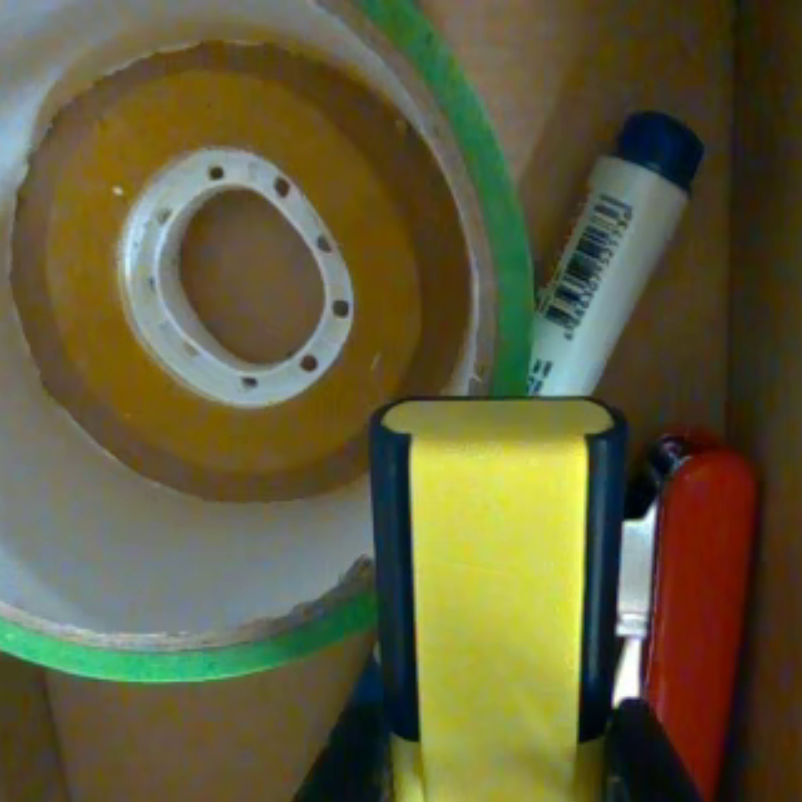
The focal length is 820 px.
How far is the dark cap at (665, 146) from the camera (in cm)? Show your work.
True span ≈ 1.3 cm
Endpoints: (624, 126), (698, 163)
Apparent span = √((698 − 624)² + (163 − 126)²) = 83 px
Depth = focal length × true span / apparent span = 820 × 1.3 / 83 = 12.8 cm
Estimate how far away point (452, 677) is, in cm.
7.9
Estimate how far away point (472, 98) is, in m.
0.09
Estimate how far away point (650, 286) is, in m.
0.14
